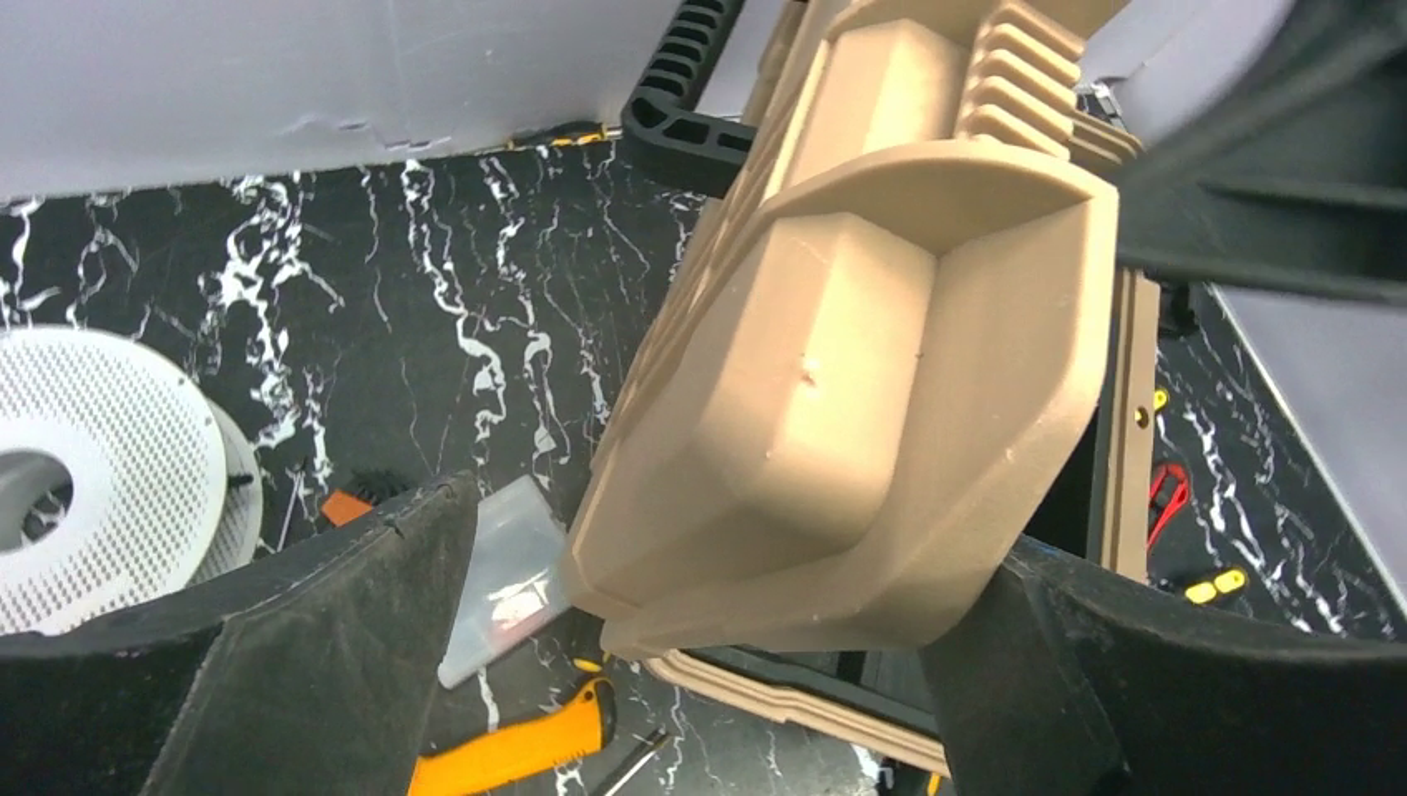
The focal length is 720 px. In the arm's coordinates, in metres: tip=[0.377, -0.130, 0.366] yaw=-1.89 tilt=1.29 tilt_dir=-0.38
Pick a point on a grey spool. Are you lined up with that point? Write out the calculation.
Grey spool: pixel (116, 481)
Spot straight below the gripper: (564, 641)
Offset right in the picture ≈ -0.248 m
Offset up in the picture ≈ 0.069 m
Picture right, in the arm's axes = (cos(yaw), sin(yaw)) = (cos(-1.89), sin(-1.89)) = (-0.314, -0.949)
Picture up, in the arm's axes = (-sin(yaw), cos(yaw)) = (0.949, -0.314)
Move = offset right × picture right + offset up × picture up = -0.248 × (-0.314, -0.949) + 0.069 × (0.949, -0.314) = (0.143, 0.214) m
Target = tip + move = (0.377, -0.130) + (0.143, 0.214) = (0.520, 0.084) m
Length of the move = √(0.143² + 0.214²) = 0.257 m
Lined up (within 0.02 m)? 0.257 ≥ 0.02, so no
